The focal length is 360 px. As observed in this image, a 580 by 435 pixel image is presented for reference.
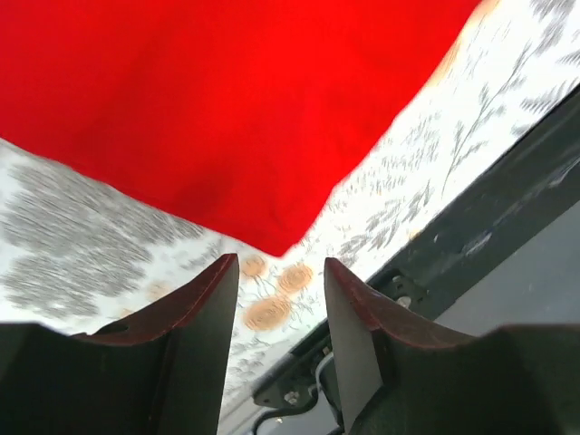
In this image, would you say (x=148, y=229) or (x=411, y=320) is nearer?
(x=411, y=320)

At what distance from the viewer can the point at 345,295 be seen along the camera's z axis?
98 mm

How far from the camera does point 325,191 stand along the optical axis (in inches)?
9.00

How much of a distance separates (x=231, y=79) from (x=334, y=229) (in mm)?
130

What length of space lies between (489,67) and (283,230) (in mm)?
165

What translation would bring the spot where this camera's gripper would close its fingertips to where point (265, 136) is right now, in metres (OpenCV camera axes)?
(-0.008, -0.065, 0.048)

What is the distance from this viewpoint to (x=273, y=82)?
0.182m

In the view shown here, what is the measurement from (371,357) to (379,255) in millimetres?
229

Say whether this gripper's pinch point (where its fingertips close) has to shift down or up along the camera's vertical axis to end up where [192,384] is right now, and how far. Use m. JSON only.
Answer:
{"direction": "down", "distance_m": 0.018}

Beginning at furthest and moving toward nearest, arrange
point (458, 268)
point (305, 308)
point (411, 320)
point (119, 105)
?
point (458, 268) > point (305, 308) > point (119, 105) > point (411, 320)

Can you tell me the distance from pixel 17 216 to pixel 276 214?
0.142 m

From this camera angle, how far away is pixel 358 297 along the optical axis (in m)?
0.096

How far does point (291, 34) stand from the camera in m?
0.171

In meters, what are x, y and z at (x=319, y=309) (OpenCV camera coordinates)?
(0.032, 0.077, 0.308)

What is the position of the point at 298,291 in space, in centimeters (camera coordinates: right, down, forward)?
(1.3, 5.7, 28.5)

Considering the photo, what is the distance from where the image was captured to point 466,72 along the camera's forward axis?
0.708 ft

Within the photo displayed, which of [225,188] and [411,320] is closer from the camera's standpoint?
[411,320]

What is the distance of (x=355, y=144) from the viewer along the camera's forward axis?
21.6cm

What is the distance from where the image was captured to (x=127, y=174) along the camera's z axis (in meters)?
0.188

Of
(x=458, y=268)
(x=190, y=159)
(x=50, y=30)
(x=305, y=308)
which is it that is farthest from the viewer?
(x=458, y=268)

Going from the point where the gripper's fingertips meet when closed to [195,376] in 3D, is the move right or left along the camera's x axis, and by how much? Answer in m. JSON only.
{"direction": "left", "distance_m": 0.018}

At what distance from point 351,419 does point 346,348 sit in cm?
1.7

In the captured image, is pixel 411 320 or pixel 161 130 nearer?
pixel 411 320

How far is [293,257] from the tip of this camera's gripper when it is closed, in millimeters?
114

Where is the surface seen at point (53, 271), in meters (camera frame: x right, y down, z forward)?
(-0.137, 0.030, 0.210)

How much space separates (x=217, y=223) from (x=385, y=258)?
0.150 meters

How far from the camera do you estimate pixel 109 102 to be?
0.544 feet
